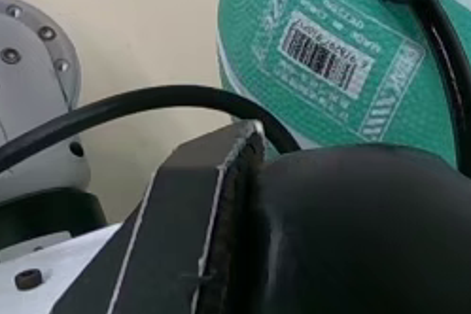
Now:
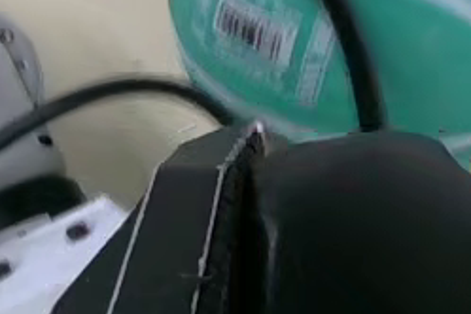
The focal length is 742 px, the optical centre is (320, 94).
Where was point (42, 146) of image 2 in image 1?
[72, 156]
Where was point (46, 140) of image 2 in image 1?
[77, 150]
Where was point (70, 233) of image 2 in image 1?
hidden
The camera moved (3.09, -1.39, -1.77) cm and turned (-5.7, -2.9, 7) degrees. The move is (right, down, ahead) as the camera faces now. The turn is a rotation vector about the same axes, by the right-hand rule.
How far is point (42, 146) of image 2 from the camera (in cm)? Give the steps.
Match in image 1: (72, 156)
Lens distortion: small
Corrected for the turn = (72, 156) rotated by (5.7, 2.9, -7) degrees = (119, 109)
Parallax in x = 119 - 42 = 77 px
Pixels from centre = 119 - 320 = -201 px
Depth = (focal length * move right - pixels from centre * move ahead) / parallax = (742 * 3.09 - (-201) * (-1.77)) / 77 = (2292.78 - 355.77) / 77 = 1937.01 / 77 = 25.2 cm
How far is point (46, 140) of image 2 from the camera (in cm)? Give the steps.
Match in image 1: (77, 150)
Lens distortion: small
Corrected for the turn = (77, 150) rotated by (5.7, 2.9, -7) degrees = (123, 102)
Parallax in x = 123 - 46 = 77 px
Pixels from centre = 123 - 320 = -197 px
Depth = (focal length * move right - pixels from centre * move ahead) / parallax = (742 * 3.09 - (-197) * (-1.77)) / 77 = (2292.78 - 348.69) / 77 = 1944.09 / 77 = 25.2 cm
